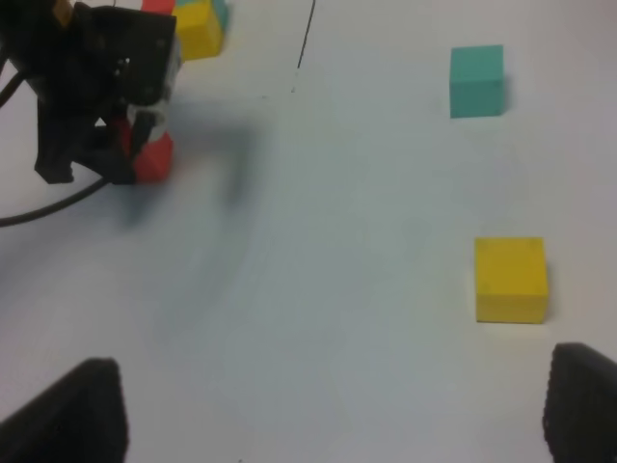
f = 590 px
<question>In terms of distance from the camera, by what margin does the template at (198, 28) exceed the yellow cube at (511, 280)?</question>
<answer>~20.6 cm</answer>
<question>Estimate how far from the lens the spot at pixel (456, 135) is.</question>
<answer>~45.3 cm</answer>
<question>Find out if the teal cube at (476, 82) is farther than 100 cm from the camera</question>
<answer>no</answer>
<question>Depth of the red cube at (153, 155) from the viewer?</question>
<answer>~45.8 cm</answer>
<question>what is distance of the spot at pixel (440, 255) to the camera</question>
<answer>~39.2 cm</answer>
<question>Estimate the distance that separates the teal cube at (476, 82) and the template at (198, 28).</question>
<answer>~26.0 cm</answer>
<question>Does the gap between the lens and the spot at pixel (252, 205) exceed 60 cm?</question>
<answer>no</answer>
